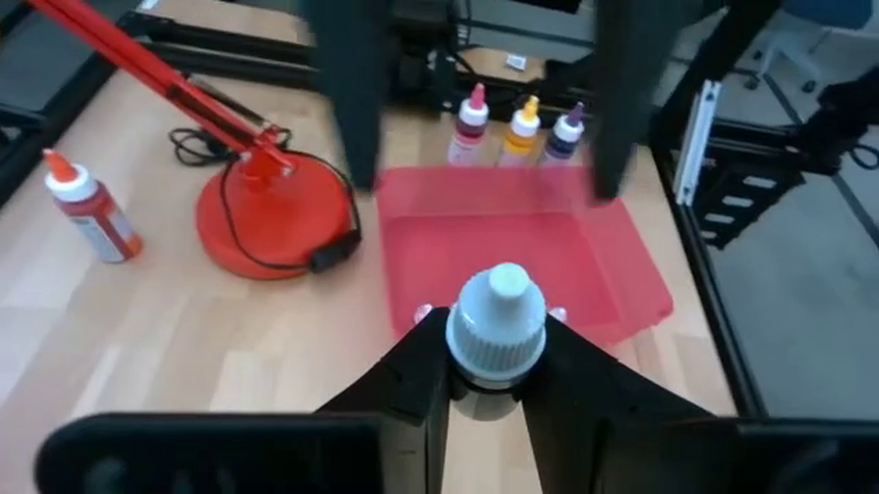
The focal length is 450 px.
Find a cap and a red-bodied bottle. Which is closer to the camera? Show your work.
Cap: pixel (484, 382), depth ≈ 8.4 cm
Red-bodied bottle: pixel (89, 213), depth ≈ 34.9 cm
Comparison: 8.4 < 34.9
Answer: cap
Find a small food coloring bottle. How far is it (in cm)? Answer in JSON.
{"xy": [496, 323], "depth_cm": 7.5}
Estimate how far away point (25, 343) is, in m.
0.35
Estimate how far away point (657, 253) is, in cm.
52.2
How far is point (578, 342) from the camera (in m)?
0.08
